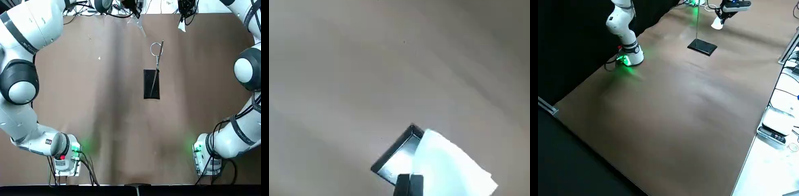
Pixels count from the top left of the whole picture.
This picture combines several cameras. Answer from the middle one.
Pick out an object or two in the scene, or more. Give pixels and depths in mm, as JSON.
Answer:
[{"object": "filter paper", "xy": [449, 171], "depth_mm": 168}]

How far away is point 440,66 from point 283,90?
29.3 centimetres

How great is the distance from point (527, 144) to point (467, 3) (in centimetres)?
31.8

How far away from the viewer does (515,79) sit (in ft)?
1.58

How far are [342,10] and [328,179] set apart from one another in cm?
34.6

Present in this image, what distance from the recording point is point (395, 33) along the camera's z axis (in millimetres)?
463

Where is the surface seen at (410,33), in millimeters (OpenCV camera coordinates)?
(20, -114, 461)

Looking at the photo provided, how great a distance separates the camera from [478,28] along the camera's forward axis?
1.488ft

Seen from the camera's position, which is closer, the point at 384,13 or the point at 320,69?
the point at 384,13

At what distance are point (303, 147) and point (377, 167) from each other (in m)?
0.15

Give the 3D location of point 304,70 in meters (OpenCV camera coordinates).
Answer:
(-0.170, -0.049, 0.493)

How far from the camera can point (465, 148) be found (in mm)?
539

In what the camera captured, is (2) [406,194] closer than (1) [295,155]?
Yes

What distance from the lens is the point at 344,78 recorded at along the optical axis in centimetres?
49.5

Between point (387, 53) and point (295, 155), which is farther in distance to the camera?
point (295, 155)

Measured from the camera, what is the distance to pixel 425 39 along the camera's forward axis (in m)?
0.46

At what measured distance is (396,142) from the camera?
0.54 metres

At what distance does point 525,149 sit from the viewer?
1.756 ft
